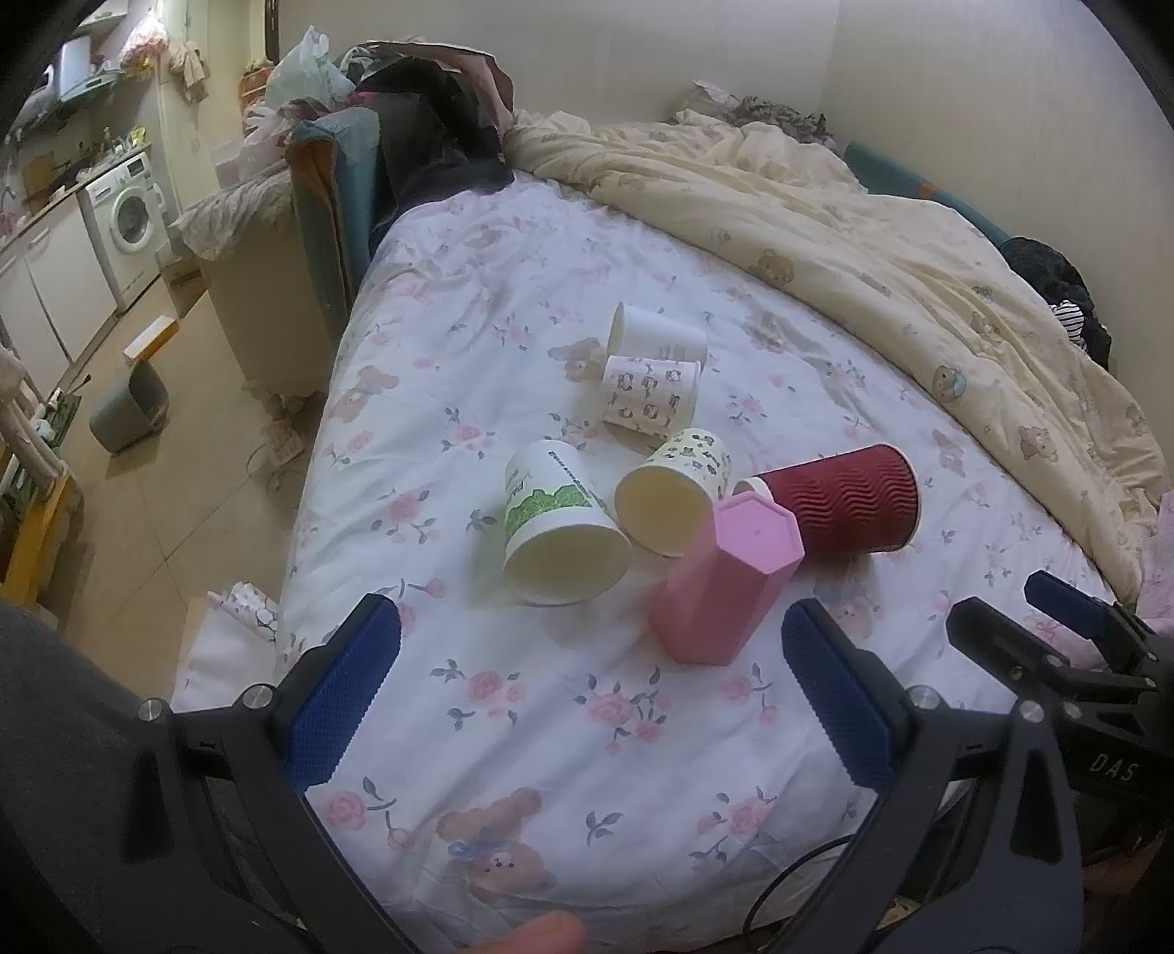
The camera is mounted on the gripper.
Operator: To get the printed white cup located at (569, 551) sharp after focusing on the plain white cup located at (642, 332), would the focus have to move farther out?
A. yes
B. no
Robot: B. no
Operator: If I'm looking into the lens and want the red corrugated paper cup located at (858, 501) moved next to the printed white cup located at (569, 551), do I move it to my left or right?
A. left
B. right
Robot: B. right
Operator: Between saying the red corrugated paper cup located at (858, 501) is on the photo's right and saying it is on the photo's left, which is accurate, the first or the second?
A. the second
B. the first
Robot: B. the first
